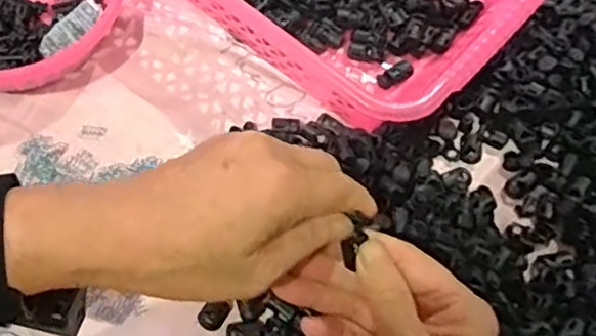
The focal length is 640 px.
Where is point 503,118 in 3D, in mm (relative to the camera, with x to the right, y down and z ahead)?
(140, -37, 492)

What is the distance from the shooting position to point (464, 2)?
52.8cm

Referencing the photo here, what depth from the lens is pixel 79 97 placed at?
45.1 cm

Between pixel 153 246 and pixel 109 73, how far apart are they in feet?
0.775

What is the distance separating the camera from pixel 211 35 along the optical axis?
48.6 cm

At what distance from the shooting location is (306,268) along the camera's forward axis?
0.356m

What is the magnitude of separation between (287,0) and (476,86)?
15.2 cm

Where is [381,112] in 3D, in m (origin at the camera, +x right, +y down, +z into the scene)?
(0.050, -0.037, 0.423)

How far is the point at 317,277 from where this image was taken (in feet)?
1.178

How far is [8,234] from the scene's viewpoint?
10.33 inches

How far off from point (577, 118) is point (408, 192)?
14.9 centimetres

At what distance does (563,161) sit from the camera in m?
0.485

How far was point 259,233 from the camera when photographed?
0.286 meters

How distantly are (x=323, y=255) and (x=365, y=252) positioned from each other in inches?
0.97

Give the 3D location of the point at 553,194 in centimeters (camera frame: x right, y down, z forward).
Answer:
(16.4, 1.5, 47.6)

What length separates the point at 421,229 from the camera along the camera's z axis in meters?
0.417

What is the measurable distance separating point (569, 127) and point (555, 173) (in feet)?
0.120
